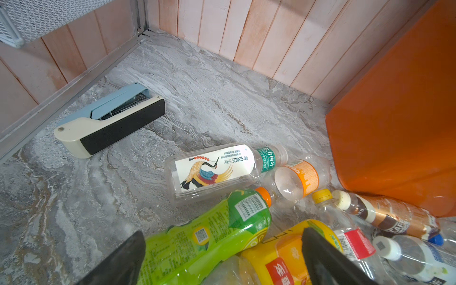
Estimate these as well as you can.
### Is it true or false that the green bottle @ (184, 251) lies on the side of the stapler opposite the left?
true

### After a horizontal flip of the picture, which one should I tell a viewer is the rightmost, the green bottle @ (184, 251) or the stapler?
the stapler

### Would the green bottle @ (184, 251) have a smaller row number than the stapler in an image array where row 0 is the top?
no

